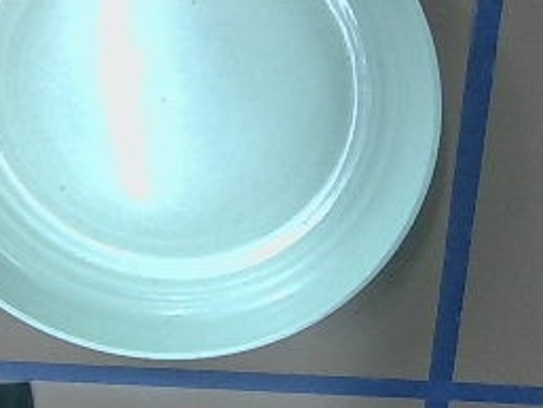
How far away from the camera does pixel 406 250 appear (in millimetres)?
390

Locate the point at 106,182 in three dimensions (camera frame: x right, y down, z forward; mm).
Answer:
(-62, -8, 374)

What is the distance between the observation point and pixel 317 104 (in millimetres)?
355

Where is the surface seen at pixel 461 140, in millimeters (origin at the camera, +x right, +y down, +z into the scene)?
(71, -24, 367)

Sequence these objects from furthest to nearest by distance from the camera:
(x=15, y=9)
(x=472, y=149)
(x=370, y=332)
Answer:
1. (x=370, y=332)
2. (x=472, y=149)
3. (x=15, y=9)

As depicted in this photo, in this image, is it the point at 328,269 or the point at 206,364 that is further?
the point at 206,364

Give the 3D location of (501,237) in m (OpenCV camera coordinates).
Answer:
(0.089, 0.013, 0.386)

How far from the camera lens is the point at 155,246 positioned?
38.4cm

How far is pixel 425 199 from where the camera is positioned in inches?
14.93

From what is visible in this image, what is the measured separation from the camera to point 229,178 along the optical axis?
0.371 meters

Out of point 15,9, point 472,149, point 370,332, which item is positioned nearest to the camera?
point 15,9

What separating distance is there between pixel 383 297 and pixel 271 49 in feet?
0.378

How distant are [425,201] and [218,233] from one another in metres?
0.080

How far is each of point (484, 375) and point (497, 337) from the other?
0.019 meters

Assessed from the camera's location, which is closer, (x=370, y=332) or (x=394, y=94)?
(x=394, y=94)

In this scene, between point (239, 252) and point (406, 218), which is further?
point (239, 252)

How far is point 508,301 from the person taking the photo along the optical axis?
0.399 meters

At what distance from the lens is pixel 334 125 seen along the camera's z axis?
0.358m

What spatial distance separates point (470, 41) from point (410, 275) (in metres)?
0.098

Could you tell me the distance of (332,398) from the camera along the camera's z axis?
0.425 m

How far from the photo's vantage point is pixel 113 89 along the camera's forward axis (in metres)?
0.357

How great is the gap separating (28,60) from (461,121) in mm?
159

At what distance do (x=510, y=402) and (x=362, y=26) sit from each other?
18.2 cm
